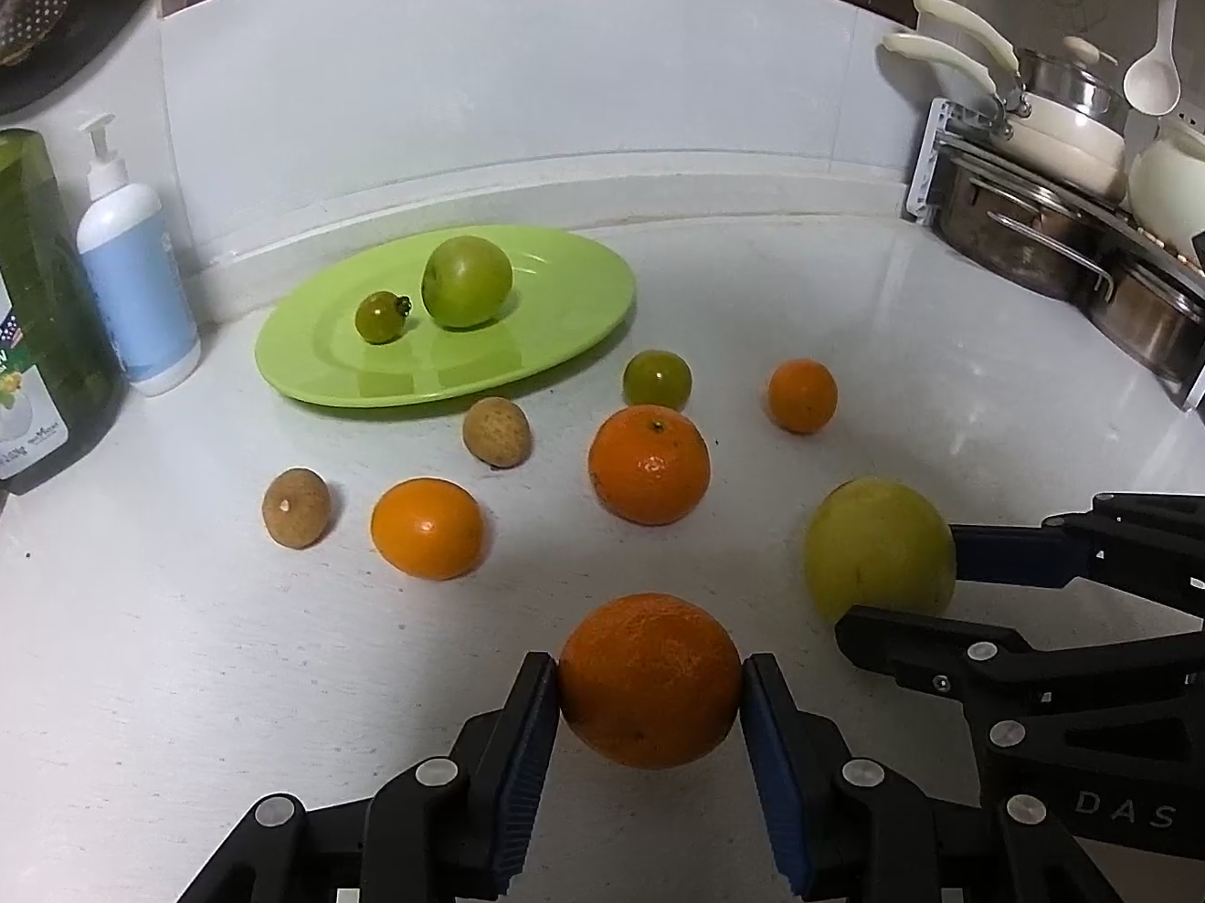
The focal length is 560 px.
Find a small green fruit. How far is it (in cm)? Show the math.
Position in the image: (657, 381)
Edge pixels: (622, 375), (691, 383)
Apparent span = √((691 − 622)² + (383 − 375)²) = 69 px
Real span ≈ 3.0 cm
Depth = focal length × real span / apparent span = 560 × 3.0 / 69 = 24.3 cm
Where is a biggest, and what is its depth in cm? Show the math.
Position in the image: (650, 465)
Edge pixels: (586, 465), (711, 465)
Apparent span = 711 − 586 = 125 px
Real span ≈ 4.2 cm
Depth = focal length × real span / apparent span = 560 × 4.2 / 125 = 18.8 cm
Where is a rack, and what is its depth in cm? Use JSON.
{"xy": [928, 161], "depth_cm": 48.0}
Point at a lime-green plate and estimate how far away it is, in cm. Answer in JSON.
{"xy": [563, 343], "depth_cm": 25.1}
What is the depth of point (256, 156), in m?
0.25
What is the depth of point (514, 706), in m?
0.09
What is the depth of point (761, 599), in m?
0.18
